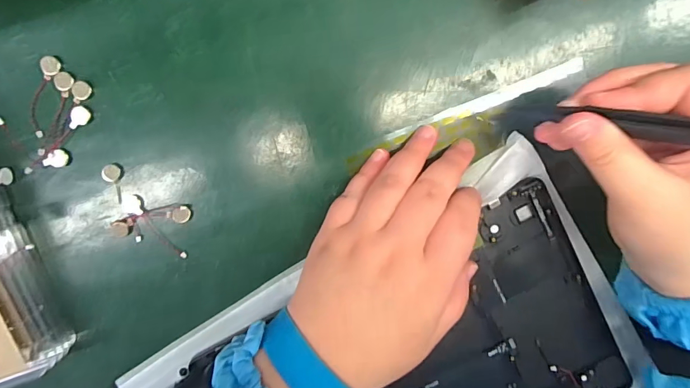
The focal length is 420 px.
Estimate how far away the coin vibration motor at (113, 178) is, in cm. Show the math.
Edge pixels: (118, 164), (117, 203)
Real span ≈ 2.2 cm
Apparent span = √((118 − 117)² + (203 − 164)²) = 39 px
Distance = focal length × real span ÷ apparent span = 420 × 2.2 ÷ 39 = 23.7 cm
